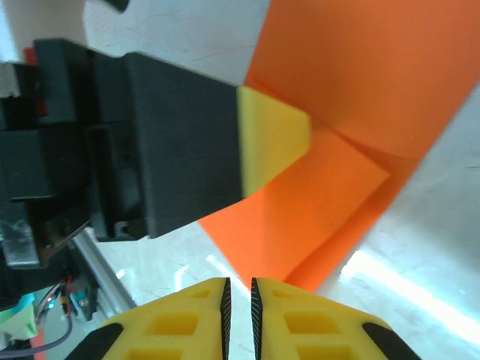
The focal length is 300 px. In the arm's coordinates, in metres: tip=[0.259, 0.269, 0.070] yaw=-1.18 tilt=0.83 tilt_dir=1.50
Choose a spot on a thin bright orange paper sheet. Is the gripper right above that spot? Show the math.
Thin bright orange paper sheet: at (380, 73)
Going straight down, the gripper lands at: (331, 245)
Offset right in the picture ≈ 0.019 m
Offset up in the picture ≈ 0.072 m
Picture right, in the arm's axes = (cos(yaw), sin(yaw)) = (cos(-1.18), sin(-1.18)) = (0.381, -0.925)
Picture up, in the arm's axes = (-sin(yaw), cos(yaw)) = (0.925, 0.381)
Move = offset right * picture right + offset up * picture up = 0.019 * (0.381, -0.925) + 0.072 * (0.925, 0.381) = (0.074, 0.010) m
Target = tip + move = (0.259, 0.269) + (0.074, 0.010) = (0.333, 0.279) m
Length of the move = sqrt(0.074^2 + 0.010^2) = 0.075 m
Lined up (within 0.02 m)? 0.075 >= 0.02, so no
